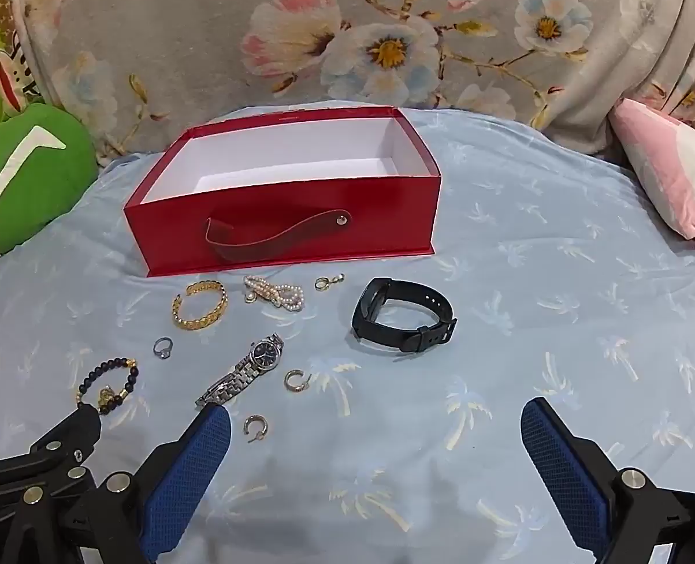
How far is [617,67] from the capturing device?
0.469 meters

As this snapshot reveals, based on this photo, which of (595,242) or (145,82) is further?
(145,82)

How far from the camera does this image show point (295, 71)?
0.568 m

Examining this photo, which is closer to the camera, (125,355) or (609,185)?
(125,355)

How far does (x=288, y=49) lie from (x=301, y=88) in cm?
8.7

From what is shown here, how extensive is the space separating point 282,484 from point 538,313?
26.9 cm

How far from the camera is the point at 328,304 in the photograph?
32.8 centimetres

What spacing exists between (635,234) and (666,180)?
0.137m

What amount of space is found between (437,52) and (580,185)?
1.153 feet

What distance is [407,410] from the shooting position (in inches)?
9.57

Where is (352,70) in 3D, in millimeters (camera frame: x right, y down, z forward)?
(1, -388, 576)

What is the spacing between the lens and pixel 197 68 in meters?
0.534

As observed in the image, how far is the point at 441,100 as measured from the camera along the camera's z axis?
63.3 centimetres

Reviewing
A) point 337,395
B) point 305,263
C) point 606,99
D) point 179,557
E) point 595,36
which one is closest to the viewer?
point 179,557

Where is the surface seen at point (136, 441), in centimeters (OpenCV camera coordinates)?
(-16.7, 11.9, 22.4)

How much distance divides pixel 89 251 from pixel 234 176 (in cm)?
25.5

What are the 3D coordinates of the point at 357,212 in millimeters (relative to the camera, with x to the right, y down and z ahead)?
(10, -67, 345)

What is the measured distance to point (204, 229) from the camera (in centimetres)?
34.0

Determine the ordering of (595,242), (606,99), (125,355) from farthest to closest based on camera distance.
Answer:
(606,99) > (595,242) > (125,355)

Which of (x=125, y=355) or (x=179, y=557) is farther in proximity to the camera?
(x=125, y=355)

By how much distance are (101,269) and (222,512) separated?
0.352 meters

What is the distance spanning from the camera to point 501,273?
35.4cm

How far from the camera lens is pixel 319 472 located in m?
0.211
